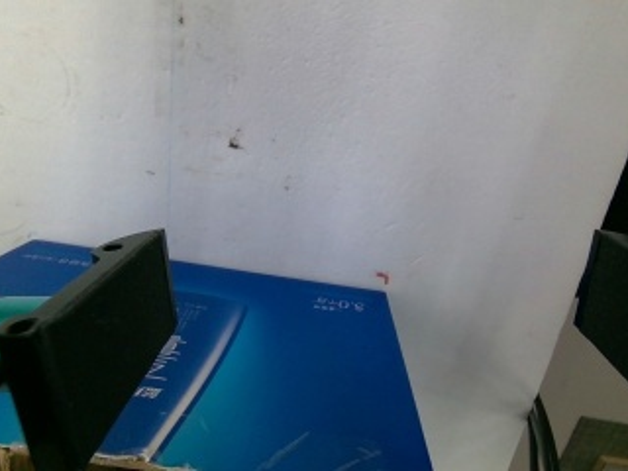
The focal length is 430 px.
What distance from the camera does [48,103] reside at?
0.266m

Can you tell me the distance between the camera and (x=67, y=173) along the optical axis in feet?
0.921

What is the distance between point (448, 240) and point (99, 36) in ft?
0.824

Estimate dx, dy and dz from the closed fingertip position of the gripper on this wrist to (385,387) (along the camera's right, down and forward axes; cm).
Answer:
(1.9, 6.6, 9.2)

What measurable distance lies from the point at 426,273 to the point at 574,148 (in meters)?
0.127

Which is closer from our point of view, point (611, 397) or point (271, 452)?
point (271, 452)

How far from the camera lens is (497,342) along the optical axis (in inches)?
12.52

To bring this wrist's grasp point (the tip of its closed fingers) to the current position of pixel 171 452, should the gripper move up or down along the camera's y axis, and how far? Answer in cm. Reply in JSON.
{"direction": "down", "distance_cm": 7.0}

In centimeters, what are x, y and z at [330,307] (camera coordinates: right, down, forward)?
(1.1, 4.5, 27.0)

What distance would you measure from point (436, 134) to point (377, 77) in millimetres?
52

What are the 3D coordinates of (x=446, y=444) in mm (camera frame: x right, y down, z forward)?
(112, 176, 351)

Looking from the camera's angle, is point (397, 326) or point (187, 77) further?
point (397, 326)

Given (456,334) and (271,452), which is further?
(456,334)

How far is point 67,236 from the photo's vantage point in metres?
0.294

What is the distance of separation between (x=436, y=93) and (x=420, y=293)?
137mm

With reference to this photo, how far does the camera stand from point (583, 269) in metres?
0.299

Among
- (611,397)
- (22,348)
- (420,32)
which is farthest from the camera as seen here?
(611,397)

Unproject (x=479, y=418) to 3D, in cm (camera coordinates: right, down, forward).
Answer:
(13.7, 15.2, 34.3)

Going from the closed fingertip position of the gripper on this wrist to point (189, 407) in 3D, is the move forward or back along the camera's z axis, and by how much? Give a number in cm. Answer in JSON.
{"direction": "forward", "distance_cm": 6.2}

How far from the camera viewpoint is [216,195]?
283 millimetres

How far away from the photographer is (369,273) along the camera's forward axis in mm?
300

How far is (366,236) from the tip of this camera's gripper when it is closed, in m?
0.179

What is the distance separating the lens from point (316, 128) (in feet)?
0.877

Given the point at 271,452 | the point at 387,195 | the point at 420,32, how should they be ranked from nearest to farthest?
the point at 271,452, the point at 420,32, the point at 387,195

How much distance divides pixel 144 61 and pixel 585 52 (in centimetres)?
26.6

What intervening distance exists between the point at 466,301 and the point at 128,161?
250 millimetres

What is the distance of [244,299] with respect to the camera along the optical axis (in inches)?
10.36
